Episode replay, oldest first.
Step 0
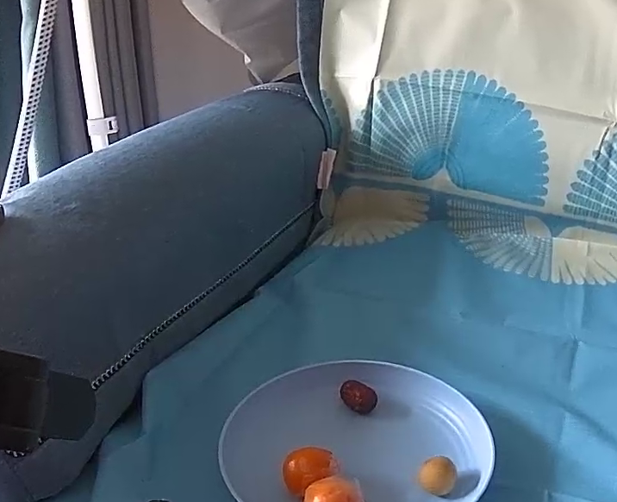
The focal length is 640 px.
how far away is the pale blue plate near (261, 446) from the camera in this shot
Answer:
Roughly 45 cm.
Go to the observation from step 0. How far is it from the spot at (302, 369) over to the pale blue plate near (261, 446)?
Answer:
Roughly 8 cm.
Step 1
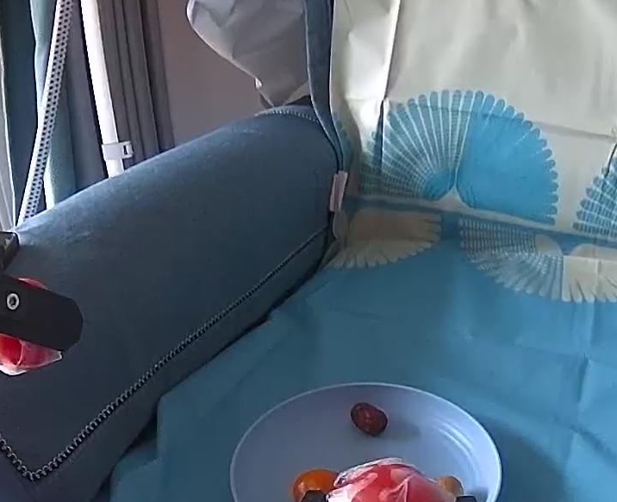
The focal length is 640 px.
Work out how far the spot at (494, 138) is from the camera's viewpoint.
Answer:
Roughly 77 cm.
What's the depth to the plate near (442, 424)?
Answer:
Roughly 49 cm.
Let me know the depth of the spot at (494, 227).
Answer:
Roughly 80 cm.
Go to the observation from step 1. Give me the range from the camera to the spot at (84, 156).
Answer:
Roughly 107 cm.
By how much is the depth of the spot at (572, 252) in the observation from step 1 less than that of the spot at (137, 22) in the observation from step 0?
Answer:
39 cm.
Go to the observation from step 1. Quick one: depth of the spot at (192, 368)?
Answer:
Roughly 59 cm.
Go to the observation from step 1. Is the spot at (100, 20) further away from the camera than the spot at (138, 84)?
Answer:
No.
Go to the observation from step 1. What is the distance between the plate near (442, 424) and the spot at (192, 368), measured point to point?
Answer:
Roughly 24 cm.
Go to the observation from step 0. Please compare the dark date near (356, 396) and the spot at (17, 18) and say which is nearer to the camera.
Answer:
The dark date near (356, 396).
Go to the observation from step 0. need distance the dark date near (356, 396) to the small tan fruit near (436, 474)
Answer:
Roughly 10 cm.
